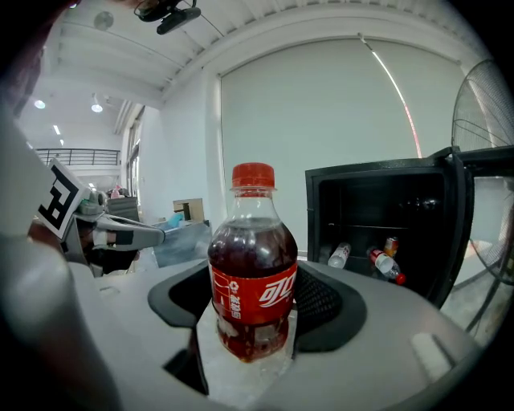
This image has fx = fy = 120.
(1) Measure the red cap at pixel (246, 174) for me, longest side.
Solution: 1.2in
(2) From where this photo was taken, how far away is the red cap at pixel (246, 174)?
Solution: 3.3in
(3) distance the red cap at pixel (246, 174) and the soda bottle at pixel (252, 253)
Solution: 2.1in
